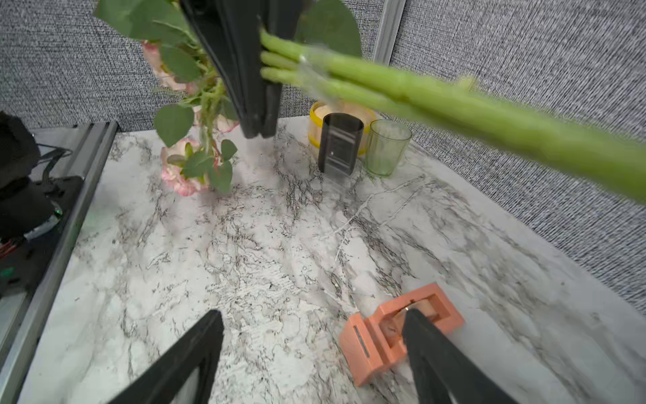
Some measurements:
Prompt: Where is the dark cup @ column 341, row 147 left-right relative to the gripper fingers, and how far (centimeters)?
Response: Right by 4.6 centimeters

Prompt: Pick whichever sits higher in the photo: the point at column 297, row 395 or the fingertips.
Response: The fingertips

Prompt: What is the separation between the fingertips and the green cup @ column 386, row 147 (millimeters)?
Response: Approximately 404 millimeters

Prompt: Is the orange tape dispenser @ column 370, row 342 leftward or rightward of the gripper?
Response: Right

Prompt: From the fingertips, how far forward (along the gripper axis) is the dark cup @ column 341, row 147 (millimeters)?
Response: Approximately 367 millimeters

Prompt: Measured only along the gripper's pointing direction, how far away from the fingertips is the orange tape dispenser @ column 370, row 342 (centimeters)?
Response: Approximately 6.7 centimeters

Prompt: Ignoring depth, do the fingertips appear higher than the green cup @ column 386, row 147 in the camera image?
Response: No

